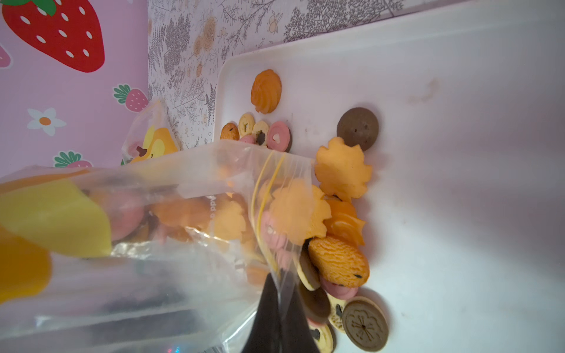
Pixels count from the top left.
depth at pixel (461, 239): 11 centimeters
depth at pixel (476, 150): 11 centimeters
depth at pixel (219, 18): 29 centimeters
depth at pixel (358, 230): 13 centimeters
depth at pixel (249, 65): 24 centimeters
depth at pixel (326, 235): 14 centimeters
